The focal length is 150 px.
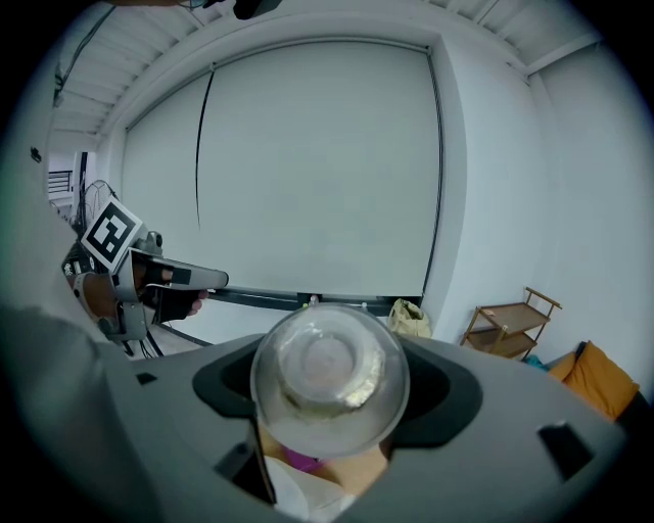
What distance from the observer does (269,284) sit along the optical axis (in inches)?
42.73

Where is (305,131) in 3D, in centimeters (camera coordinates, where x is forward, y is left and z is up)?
(79.5, 14.9, 79.6)

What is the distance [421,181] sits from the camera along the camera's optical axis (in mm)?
837

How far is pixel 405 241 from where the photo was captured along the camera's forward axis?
949 millimetres

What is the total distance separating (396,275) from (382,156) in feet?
2.542

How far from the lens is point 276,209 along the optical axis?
0.939 metres

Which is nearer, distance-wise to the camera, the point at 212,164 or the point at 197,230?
the point at 212,164

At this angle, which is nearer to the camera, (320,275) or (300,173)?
(300,173)

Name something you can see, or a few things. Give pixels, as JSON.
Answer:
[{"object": "small container", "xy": [329, 379]}]

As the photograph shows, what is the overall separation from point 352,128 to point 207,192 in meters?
1.095

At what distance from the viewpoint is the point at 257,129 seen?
2.614 feet

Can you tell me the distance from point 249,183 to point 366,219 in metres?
0.796

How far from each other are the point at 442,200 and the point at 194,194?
71.10 inches

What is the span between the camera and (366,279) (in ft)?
3.391

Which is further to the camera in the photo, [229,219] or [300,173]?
[229,219]

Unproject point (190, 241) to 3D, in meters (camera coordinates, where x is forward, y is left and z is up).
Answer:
(1.039, 1.160, 0.149)

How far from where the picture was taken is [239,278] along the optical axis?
1.088 meters

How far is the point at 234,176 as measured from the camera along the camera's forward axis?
0.890 metres
